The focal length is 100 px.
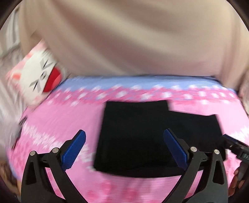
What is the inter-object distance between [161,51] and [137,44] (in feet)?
0.305

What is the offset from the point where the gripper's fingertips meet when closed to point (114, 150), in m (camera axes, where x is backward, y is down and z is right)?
(-0.095, 0.092, -0.023)

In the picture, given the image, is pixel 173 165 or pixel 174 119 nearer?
pixel 173 165

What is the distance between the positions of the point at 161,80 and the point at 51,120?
558 mm

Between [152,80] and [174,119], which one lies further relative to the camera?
[152,80]

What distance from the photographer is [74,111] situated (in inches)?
14.07

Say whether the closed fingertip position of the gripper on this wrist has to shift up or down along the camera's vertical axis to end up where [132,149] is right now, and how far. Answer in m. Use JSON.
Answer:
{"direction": "down", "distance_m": 0.089}

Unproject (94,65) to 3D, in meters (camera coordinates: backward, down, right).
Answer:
(-0.453, -0.185, -0.154)

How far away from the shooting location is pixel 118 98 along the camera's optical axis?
0.396 meters

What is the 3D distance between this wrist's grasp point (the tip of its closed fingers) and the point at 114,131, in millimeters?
147

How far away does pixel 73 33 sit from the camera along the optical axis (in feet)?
0.992

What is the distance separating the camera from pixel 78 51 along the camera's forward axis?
1.260ft

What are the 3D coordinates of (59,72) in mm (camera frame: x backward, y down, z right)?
(-487, -186, -405)

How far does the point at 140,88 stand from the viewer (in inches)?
17.12

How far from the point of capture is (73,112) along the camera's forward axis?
356 mm

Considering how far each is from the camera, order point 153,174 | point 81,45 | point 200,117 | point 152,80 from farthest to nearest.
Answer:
point 152,80 → point 81,45 → point 200,117 → point 153,174

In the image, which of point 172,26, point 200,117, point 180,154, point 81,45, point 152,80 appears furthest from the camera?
point 152,80

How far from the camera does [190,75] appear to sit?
395mm

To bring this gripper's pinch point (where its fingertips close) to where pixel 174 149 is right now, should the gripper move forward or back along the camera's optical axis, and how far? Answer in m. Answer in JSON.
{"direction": "back", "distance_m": 0.051}

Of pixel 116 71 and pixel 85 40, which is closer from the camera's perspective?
pixel 85 40

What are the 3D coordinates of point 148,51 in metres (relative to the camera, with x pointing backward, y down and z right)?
(-0.316, -0.186, 0.090)

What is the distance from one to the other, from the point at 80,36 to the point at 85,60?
13.0cm

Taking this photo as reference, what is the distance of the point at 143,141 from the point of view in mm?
240

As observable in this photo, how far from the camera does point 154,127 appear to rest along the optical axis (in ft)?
0.867

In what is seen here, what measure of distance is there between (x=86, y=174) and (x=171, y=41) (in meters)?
0.493

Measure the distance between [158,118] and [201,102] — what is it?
0.245m

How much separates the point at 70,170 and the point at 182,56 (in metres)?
0.542
